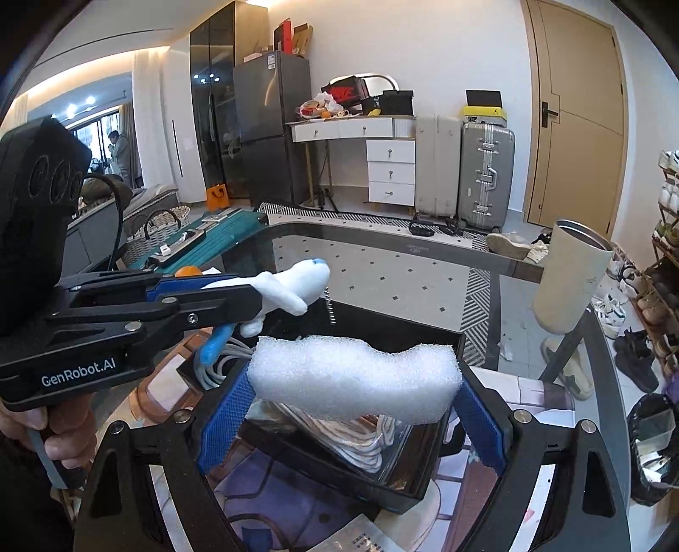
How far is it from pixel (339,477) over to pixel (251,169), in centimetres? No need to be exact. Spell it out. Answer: two hundred forty-nine centimetres
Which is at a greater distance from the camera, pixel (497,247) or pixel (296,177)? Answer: pixel (296,177)
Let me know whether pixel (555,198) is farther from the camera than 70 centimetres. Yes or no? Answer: yes
